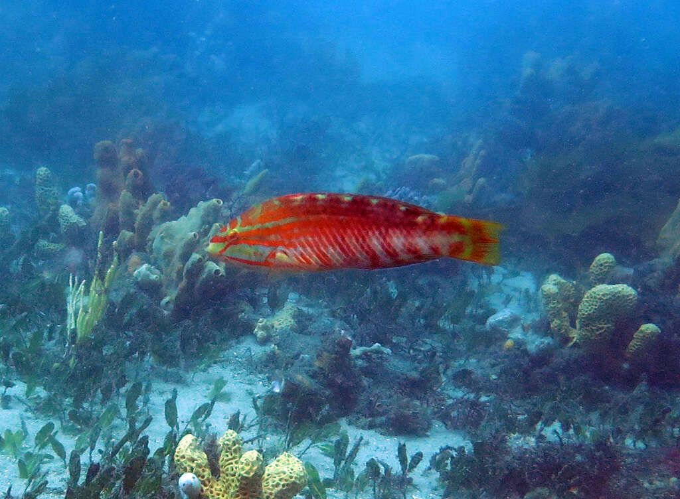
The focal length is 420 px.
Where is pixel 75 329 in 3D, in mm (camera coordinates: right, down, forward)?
(-2901, 877, 4621)

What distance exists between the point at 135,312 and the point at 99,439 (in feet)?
6.20

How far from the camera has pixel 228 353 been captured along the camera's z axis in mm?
5293

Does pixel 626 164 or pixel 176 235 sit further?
pixel 626 164

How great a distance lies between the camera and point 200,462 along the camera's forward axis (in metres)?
2.61

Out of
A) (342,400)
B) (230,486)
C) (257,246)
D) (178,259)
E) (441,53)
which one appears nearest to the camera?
(257,246)

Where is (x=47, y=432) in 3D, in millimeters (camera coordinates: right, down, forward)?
(-2326, 1455, 3352)

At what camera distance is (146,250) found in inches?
270

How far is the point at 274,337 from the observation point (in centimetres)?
548

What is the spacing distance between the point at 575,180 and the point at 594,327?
6.16 m

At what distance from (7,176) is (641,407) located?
1638 cm

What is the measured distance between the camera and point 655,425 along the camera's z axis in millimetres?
4461

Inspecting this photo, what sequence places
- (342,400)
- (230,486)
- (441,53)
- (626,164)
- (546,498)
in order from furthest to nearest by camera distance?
(441,53) > (626,164) > (342,400) > (546,498) > (230,486)

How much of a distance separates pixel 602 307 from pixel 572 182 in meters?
6.04

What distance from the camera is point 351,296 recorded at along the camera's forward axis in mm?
6695

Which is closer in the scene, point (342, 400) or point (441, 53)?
point (342, 400)

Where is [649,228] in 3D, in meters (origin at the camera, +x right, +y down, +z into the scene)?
(6.44, -0.44, 8.78)

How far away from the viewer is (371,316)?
20.2 feet

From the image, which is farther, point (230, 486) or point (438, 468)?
point (438, 468)

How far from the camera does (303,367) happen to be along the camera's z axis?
4.70 metres

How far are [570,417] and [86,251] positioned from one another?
7.60m

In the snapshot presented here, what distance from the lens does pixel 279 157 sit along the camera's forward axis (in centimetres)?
1747

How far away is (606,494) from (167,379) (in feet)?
14.1
